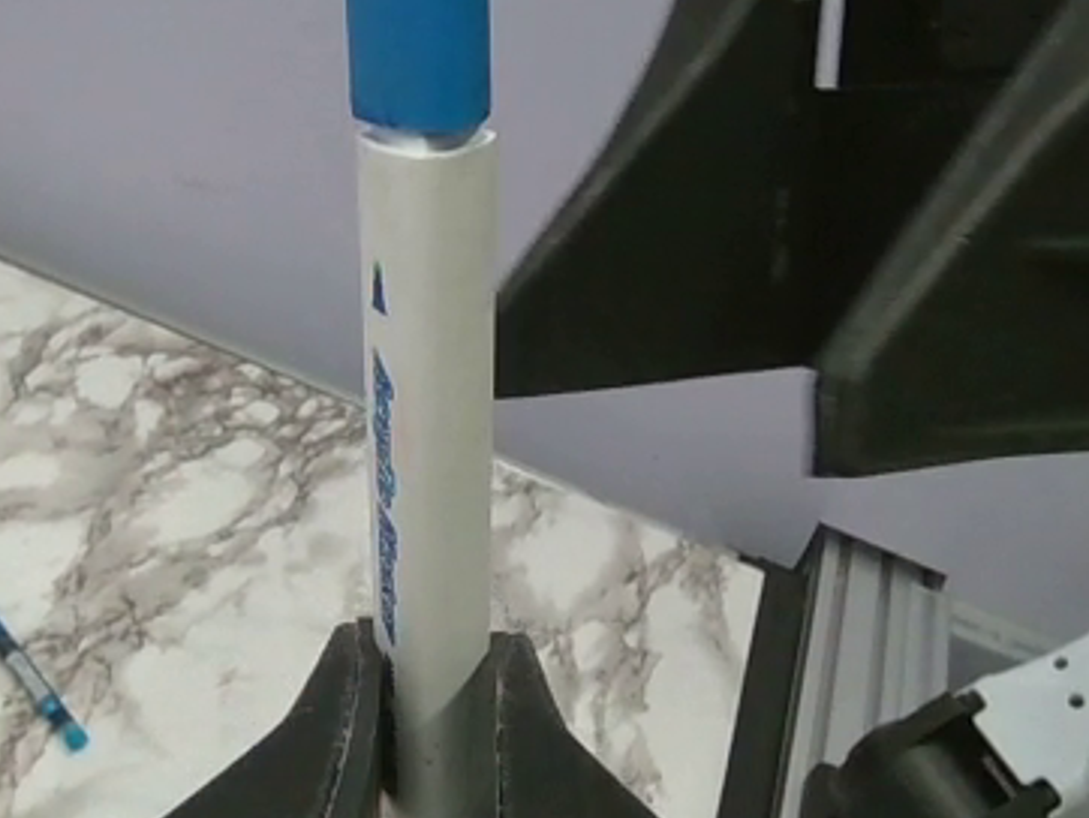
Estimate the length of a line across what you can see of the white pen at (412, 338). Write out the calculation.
Real span ~ 1.1 cm
Endpoints: (365, 340), (491, 335)
Span in pixels = sqrt((491 - 365)**2 + (340 - 335)**2) = 126 px
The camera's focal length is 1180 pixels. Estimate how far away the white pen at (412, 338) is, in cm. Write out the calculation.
Depth = focal length * real span / span in pixels = 1180 * 1.1 / 126 = 10.3 cm
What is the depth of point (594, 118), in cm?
69.3
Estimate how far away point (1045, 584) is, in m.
0.78
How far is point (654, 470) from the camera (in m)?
0.82
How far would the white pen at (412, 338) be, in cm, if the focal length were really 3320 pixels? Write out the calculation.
Depth = focal length * real span / span in pixels = 3320 * 1.1 / 126 = 29.0 cm
